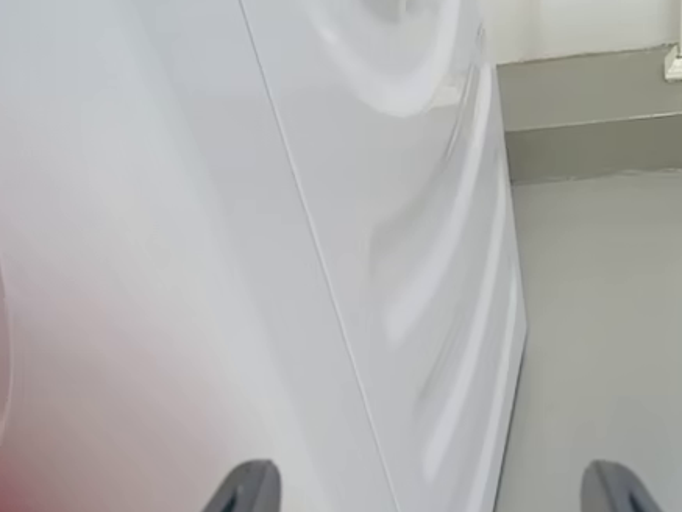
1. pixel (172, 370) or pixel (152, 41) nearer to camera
The nearer one is pixel (152, 41).
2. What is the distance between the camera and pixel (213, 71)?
The depth is 235 mm.
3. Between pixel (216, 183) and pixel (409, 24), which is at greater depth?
That's pixel (409, 24).
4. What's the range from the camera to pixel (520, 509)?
Depth: 600 mm.
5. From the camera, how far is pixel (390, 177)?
Approximately 379 mm.
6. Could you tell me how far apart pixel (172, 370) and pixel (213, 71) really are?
About 99 mm apart.
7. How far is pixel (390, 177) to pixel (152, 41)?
My estimate is 182 mm.
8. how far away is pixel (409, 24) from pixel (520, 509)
About 385 mm apart.
